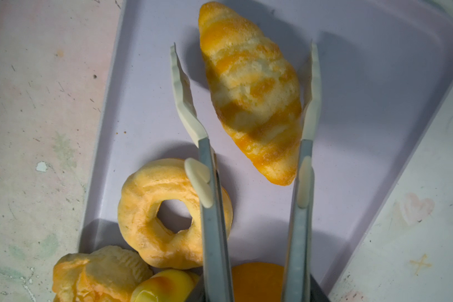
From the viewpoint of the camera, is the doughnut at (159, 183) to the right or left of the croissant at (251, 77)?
left

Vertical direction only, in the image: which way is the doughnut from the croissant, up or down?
down

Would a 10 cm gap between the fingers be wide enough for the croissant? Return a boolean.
true

